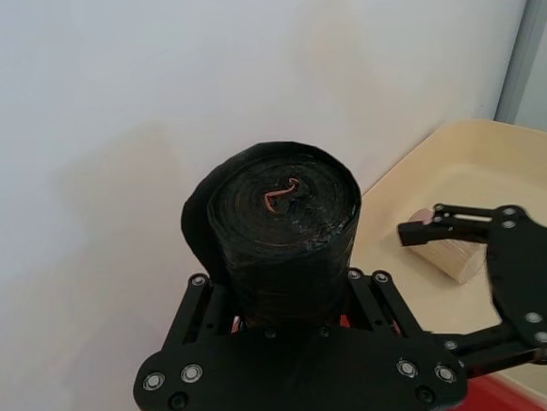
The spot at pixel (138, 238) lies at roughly 21.8 cm from the camera.
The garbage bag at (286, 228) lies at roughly 10.8 cm from the camera.
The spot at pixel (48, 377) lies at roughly 20.6 cm from the camera.
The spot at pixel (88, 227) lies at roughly 19.1 cm from the camera.
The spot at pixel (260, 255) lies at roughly 10.2 cm from the camera.
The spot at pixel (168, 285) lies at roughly 24.9 cm from the camera.
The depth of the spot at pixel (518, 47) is 58.4 cm.
